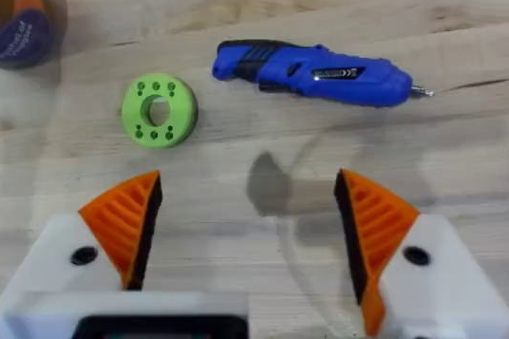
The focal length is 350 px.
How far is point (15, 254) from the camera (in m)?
0.474
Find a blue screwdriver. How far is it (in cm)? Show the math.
Position in the image: (313, 74)
Endpoints: (217, 57), (421, 86)
Apparent size = sqrt((421 - 217)**2 + (86 - 57)**2) = 206 px
Real size ~ 21.6 cm
Distance = focal length * real size / apparent size = 350 * 21.6 / 206 = 36.7 cm
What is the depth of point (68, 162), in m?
0.453
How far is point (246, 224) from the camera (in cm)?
40.4
